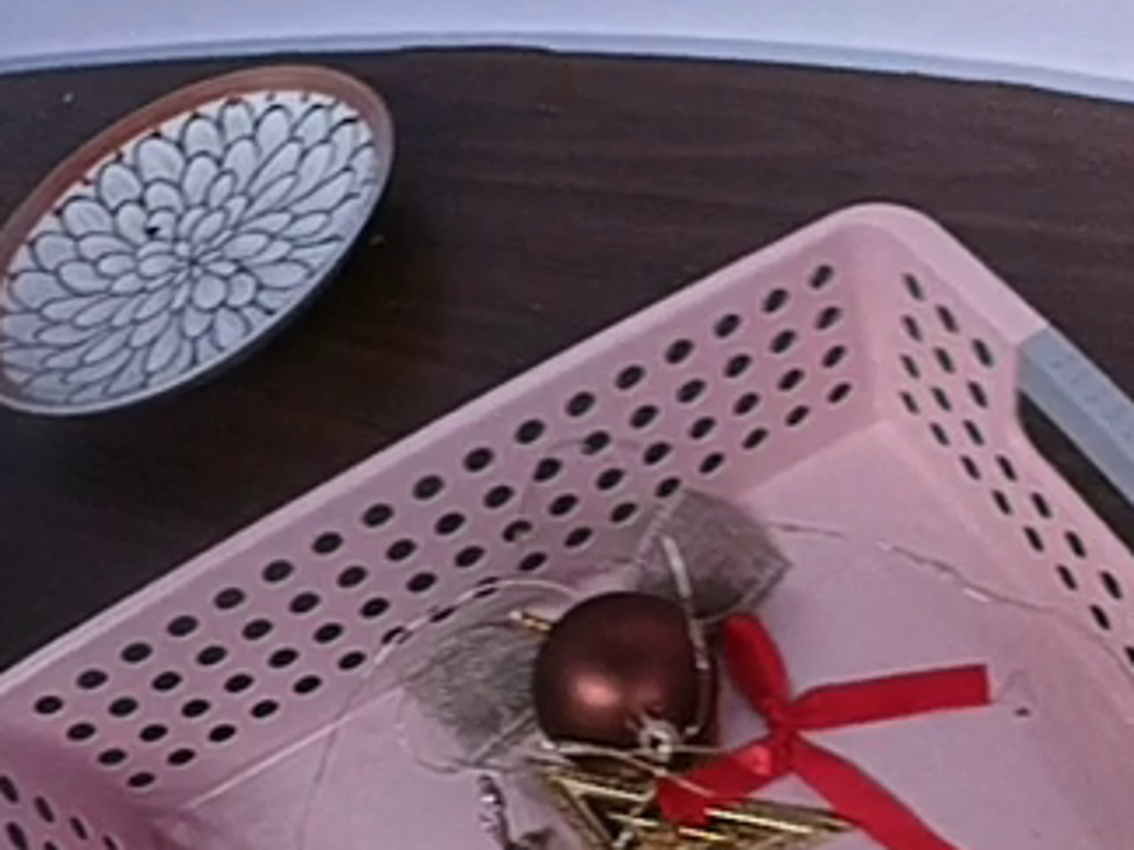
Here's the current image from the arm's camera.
Which way should the gripper drift, left or right, to bump into the patterned plate at (176, 239)?
=> left
Starting from the middle of the photo, should the arm slide right or left to touch the patterned plate at (176, 239)?
=> left
